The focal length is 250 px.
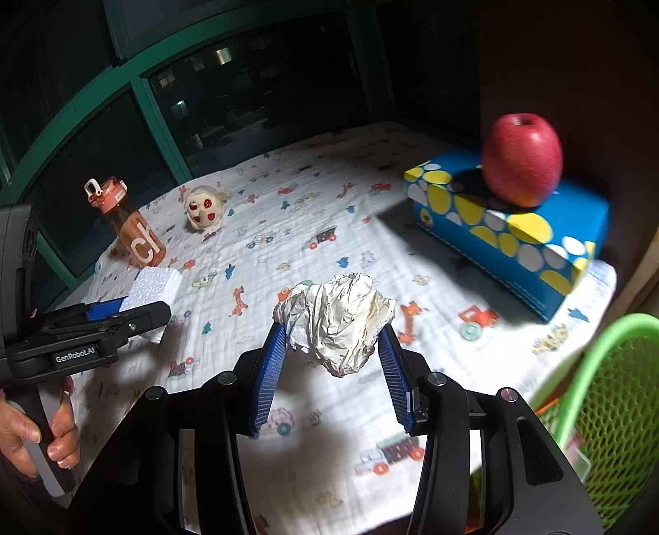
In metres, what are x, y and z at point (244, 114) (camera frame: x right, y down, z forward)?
(-0.236, -0.408, 0.569)

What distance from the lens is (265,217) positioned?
1.487 feet

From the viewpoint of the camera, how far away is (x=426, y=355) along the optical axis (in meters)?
0.205

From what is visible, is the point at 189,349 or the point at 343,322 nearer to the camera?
the point at 343,322

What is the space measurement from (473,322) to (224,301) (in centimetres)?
30.5

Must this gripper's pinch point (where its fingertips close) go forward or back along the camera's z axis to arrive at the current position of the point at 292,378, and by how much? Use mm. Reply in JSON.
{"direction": "forward", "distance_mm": 99}

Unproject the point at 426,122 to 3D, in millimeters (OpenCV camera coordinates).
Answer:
(259, -391, 579)

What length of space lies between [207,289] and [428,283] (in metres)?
0.307

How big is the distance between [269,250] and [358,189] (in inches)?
7.47

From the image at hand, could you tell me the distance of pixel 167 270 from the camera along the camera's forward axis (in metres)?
0.179

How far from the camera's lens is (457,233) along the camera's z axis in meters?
0.256

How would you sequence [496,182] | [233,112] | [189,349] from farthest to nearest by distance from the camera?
[233,112], [189,349], [496,182]

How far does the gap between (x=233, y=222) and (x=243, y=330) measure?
0.266 m

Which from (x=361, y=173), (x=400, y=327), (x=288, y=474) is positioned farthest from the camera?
(x=361, y=173)

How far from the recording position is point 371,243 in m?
0.330

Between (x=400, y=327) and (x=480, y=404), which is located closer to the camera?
(x=480, y=404)

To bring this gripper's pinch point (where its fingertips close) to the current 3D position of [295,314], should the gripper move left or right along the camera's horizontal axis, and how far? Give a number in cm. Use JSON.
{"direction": "left", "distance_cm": 1.8}

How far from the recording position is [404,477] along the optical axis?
0.136 meters

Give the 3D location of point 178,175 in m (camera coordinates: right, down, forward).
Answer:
(-0.414, -0.245, 0.567)

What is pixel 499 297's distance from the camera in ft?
0.715

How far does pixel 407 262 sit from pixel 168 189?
26.05 inches

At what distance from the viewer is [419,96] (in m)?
0.546

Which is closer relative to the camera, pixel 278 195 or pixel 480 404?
pixel 480 404

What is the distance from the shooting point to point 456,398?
6.1 centimetres

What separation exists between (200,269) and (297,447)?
327mm

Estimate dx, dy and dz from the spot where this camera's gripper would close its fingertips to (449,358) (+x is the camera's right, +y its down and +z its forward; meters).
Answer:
(0.103, 0.045, 0.067)

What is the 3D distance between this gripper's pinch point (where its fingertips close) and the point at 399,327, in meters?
0.127
